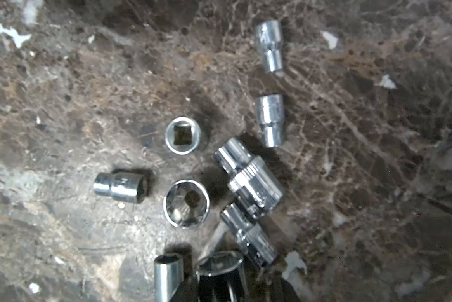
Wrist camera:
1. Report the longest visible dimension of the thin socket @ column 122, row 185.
I make the thin socket @ column 122, row 185 about 2.1 cm.
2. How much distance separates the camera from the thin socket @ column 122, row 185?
It's 10.3 cm away.
